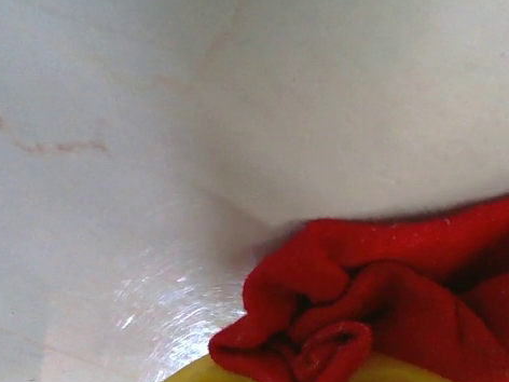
> Operator question: is the red sock at (441, 304) on the right of the gripper?
Yep.
> Give the up/down error between the gripper's forward axis and the red sock at (441, 304), measured in the wrist camera view.
Up: 0.022m.
